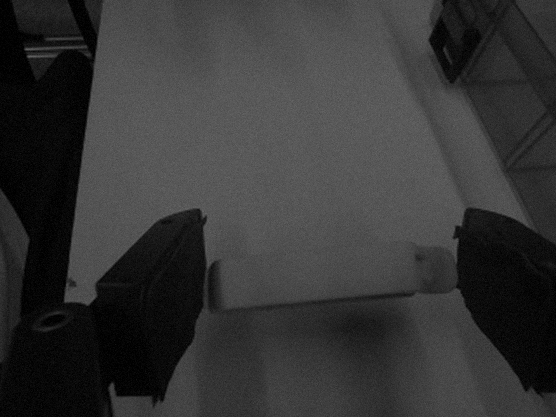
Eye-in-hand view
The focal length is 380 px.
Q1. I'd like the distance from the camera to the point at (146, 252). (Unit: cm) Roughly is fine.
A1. The depth is 7 cm.

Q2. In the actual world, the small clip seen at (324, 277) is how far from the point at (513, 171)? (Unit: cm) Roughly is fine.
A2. Around 10 cm, point to point.

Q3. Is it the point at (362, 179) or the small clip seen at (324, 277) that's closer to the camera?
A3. The small clip seen at (324, 277) sits closer.

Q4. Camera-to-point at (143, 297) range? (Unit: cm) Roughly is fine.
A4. It's roughly 6 cm from the lens.

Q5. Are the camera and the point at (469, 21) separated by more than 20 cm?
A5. no

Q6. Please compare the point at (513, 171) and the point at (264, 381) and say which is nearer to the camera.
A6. the point at (264, 381)

